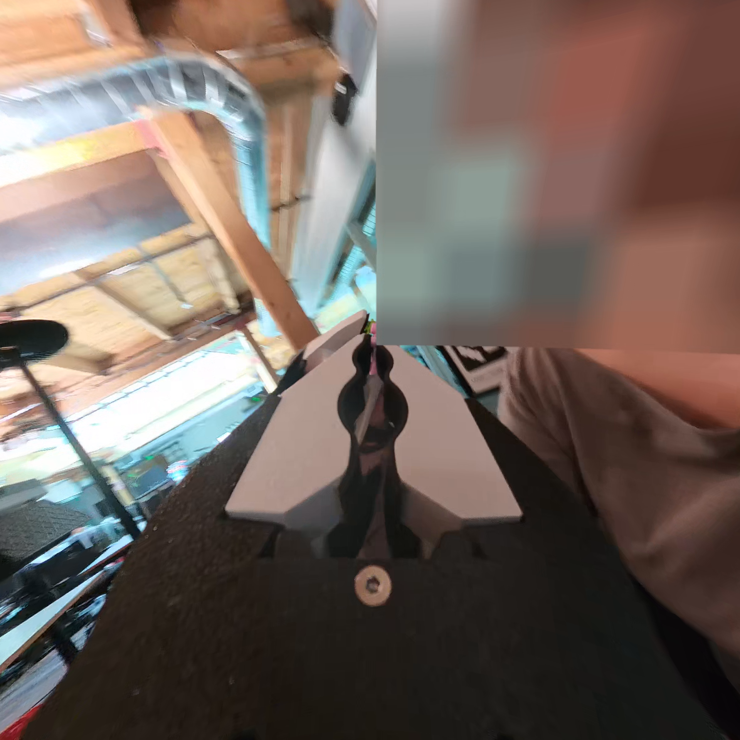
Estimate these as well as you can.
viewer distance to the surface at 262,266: 1.78 meters
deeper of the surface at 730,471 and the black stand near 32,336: The black stand near 32,336
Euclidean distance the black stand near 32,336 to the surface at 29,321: 0.10 meters
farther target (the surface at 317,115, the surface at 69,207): The surface at 317,115
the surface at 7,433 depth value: 4.72 meters
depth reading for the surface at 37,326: 1.24 meters
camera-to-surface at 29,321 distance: 1.20 meters
